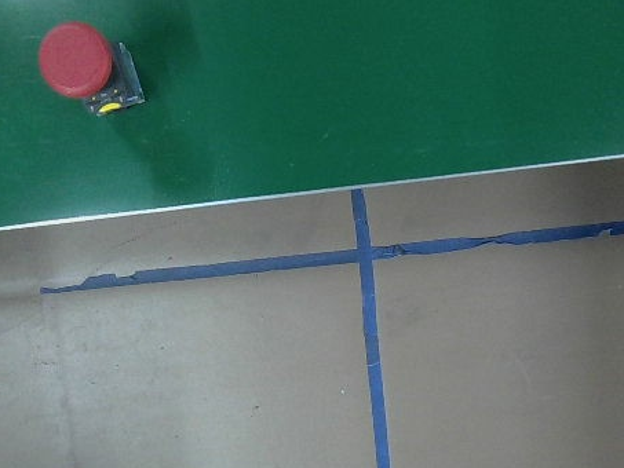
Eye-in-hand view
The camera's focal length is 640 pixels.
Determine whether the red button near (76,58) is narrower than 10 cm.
yes

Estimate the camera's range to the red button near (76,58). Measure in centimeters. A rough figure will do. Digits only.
35

